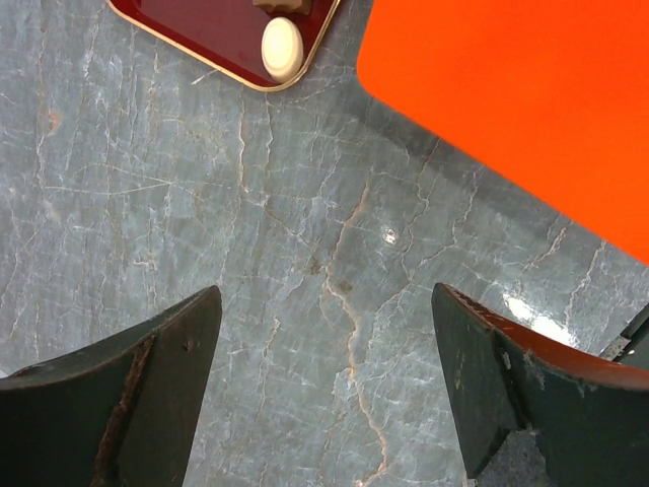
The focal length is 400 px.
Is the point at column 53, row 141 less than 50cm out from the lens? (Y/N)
Y.

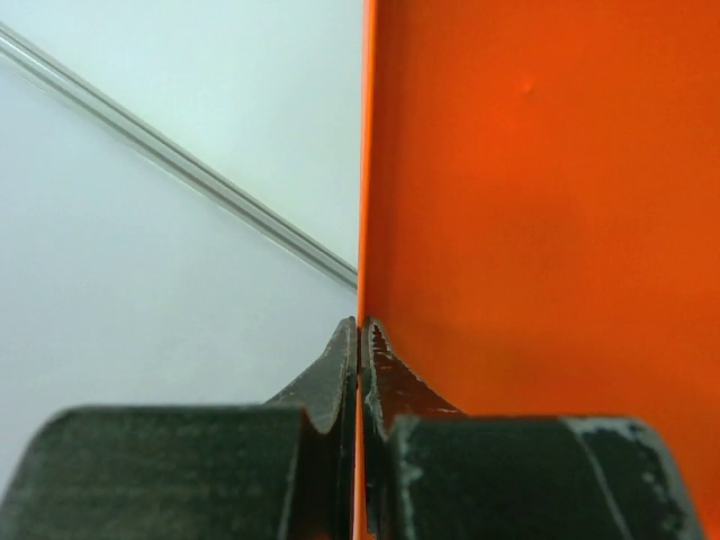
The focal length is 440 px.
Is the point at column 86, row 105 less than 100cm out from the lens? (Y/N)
Y.

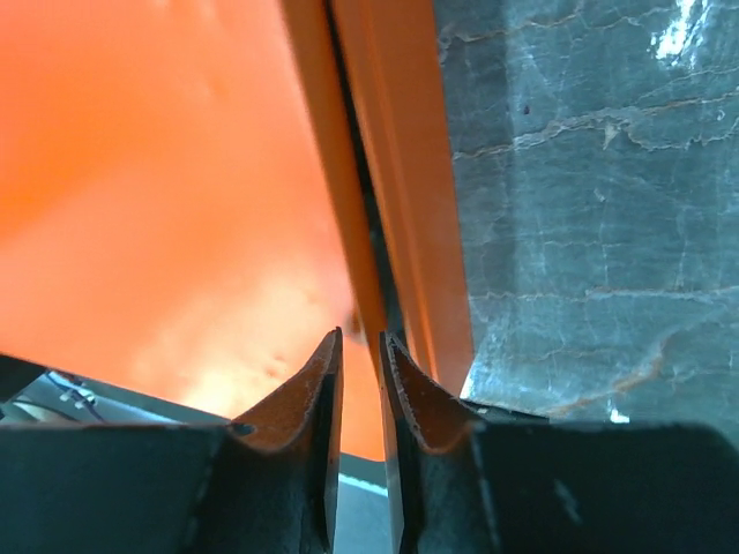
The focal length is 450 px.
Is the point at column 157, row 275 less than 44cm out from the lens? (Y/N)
Y.

